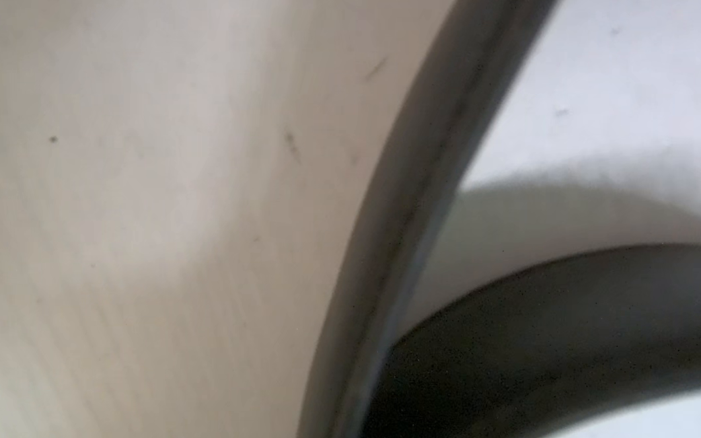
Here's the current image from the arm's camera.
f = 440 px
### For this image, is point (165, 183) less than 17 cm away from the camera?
Yes.

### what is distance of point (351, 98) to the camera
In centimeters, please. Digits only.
7.2

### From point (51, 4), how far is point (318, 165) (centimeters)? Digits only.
4.7

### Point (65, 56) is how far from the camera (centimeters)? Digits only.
6.8

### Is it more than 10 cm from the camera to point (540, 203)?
No.

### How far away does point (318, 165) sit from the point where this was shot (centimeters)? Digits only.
7.5

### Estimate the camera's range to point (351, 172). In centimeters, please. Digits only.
7.5

